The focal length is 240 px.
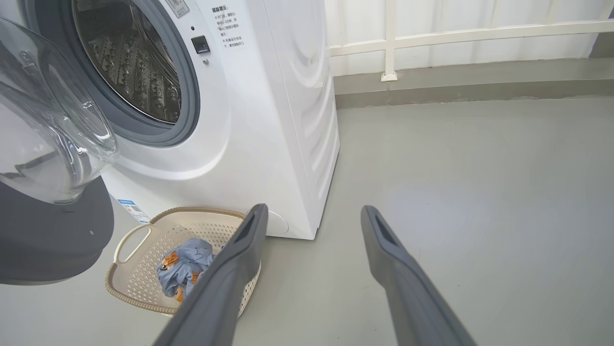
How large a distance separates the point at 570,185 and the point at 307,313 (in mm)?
700

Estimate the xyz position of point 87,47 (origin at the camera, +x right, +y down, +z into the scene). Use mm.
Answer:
(-444, -254, 456)

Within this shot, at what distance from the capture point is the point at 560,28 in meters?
0.79

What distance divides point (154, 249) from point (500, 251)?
75.3 centimetres

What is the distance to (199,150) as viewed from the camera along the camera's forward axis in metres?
0.47

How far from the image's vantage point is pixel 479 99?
926 millimetres

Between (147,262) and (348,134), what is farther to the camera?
(348,134)

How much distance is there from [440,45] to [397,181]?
2.493 feet

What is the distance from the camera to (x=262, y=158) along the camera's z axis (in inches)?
16.51

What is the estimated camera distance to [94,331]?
49.9cm

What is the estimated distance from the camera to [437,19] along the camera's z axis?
903 millimetres

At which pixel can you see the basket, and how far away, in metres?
[129,236], 0.498 metres

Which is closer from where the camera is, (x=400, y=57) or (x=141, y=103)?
(x=141, y=103)

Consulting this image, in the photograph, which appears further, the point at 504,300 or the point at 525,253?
the point at 525,253

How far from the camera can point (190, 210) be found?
0.56 meters

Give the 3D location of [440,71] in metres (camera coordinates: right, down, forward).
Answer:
(0.597, -0.457, 1.056)

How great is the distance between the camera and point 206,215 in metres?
0.56

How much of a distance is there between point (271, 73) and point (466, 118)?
0.83m
